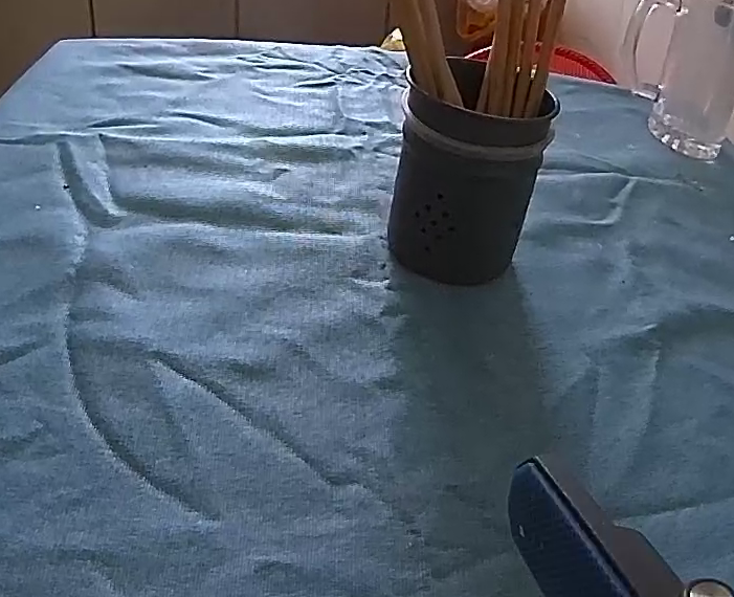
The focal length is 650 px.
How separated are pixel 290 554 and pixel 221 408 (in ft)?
0.24

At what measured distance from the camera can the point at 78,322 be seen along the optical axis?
290mm

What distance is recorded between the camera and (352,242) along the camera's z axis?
37.0 cm

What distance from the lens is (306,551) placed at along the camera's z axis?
22.5 cm

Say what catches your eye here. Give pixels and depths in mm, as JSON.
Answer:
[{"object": "blue cloth", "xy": [202, 371], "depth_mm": 281}, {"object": "dark grey perforated utensil holder", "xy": [466, 193], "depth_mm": 316}]

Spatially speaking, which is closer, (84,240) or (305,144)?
(84,240)

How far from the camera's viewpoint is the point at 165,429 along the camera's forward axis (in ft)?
0.83

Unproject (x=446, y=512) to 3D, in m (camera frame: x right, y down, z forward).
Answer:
(0.034, 0.085, 0.247)

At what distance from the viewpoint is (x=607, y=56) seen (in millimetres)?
1067

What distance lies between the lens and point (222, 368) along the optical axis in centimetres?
28.6

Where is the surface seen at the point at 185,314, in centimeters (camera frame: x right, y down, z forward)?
(-8.8, 0.8, 30.6)

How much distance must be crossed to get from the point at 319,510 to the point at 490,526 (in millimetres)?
69

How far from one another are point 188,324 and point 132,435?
7.1 centimetres

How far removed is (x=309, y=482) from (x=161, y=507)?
0.193 feet

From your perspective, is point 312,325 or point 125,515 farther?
point 312,325

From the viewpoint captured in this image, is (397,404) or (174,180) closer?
(397,404)

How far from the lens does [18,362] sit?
264mm

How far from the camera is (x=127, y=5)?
4.554 feet
